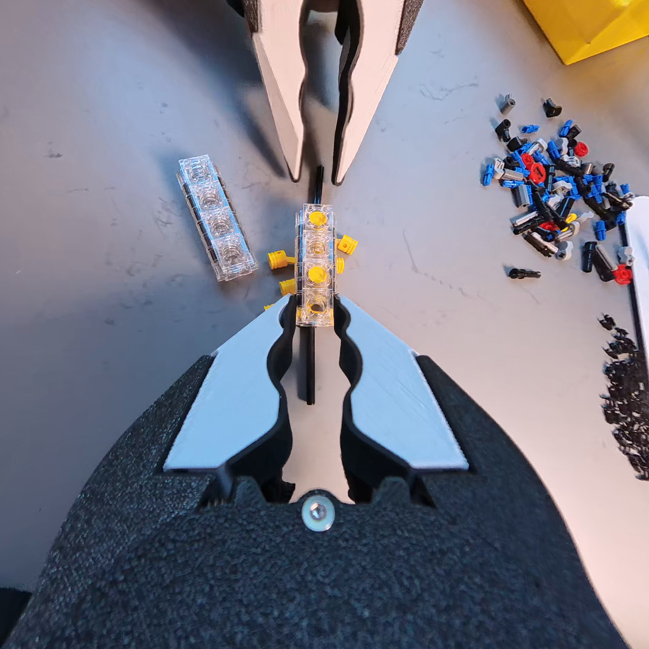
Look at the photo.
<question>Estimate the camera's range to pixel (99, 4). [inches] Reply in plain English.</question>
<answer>7 inches from the camera.</answer>
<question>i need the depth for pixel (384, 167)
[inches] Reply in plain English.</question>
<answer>Depth: 8 inches.</answer>
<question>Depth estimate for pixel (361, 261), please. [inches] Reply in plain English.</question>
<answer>About 7 inches from the camera.</answer>
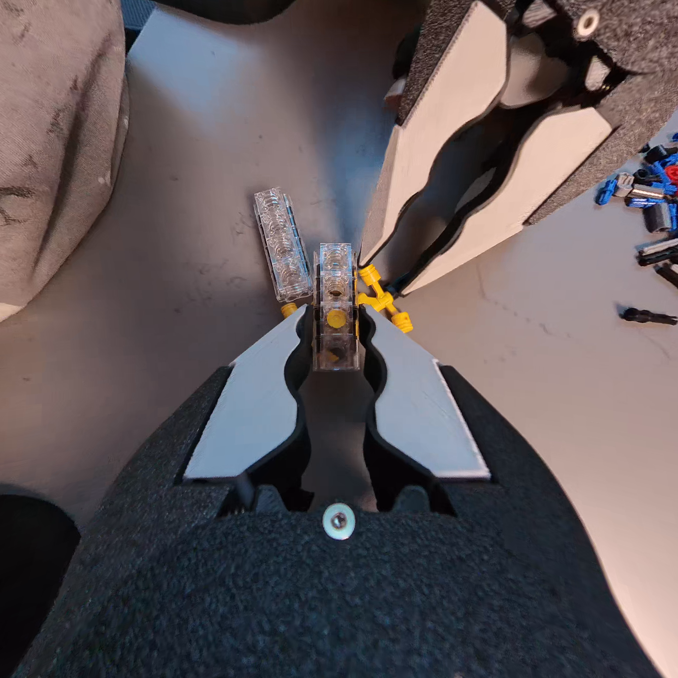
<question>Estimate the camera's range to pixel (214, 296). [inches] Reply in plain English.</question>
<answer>7 inches from the camera.</answer>
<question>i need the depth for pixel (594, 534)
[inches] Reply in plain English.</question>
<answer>Depth: 5 inches.</answer>
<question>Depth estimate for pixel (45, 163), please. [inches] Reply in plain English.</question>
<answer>About 6 inches from the camera.</answer>
